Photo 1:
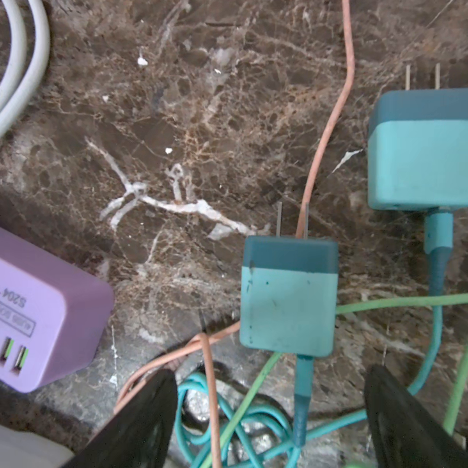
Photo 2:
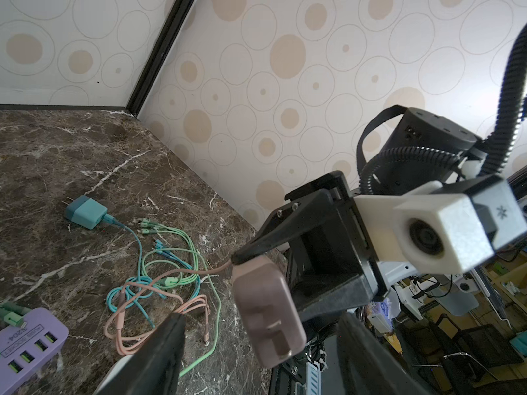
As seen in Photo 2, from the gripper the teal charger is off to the left.
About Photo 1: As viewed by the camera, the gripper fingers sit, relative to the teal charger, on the left.
